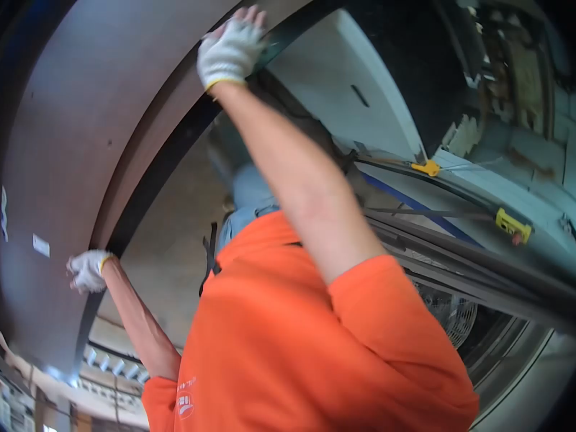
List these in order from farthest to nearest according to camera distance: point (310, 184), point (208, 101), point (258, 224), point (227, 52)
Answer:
point (258, 224)
point (208, 101)
point (227, 52)
point (310, 184)

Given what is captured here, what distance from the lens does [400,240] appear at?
86.4cm

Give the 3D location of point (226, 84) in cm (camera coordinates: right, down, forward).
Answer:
(-9.3, -20.8, 29.4)

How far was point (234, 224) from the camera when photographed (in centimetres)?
58.1

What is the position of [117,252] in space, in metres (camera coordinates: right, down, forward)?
(-0.398, 0.087, 0.402)

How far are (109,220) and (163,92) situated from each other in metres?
0.280

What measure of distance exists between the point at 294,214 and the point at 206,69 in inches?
10.90

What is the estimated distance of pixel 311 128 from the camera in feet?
3.896

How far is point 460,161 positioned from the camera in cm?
58.0

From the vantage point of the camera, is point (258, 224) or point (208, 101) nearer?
point (208, 101)

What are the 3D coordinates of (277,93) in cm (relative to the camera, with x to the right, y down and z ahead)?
(-5.0, -70.1, 113.5)

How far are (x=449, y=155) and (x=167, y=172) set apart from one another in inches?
34.34

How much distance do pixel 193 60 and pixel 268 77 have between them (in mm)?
999

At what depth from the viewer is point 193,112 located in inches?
13.61

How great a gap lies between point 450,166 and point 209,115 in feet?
2.450

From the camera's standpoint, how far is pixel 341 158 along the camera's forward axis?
140.7 centimetres

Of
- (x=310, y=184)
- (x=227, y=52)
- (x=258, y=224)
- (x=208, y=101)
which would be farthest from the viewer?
(x=258, y=224)

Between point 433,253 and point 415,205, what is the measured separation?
482 mm

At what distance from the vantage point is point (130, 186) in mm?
347

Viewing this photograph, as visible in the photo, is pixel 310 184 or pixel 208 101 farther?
pixel 208 101

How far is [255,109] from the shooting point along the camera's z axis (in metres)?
0.267

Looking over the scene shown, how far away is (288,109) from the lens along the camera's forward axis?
1129 millimetres
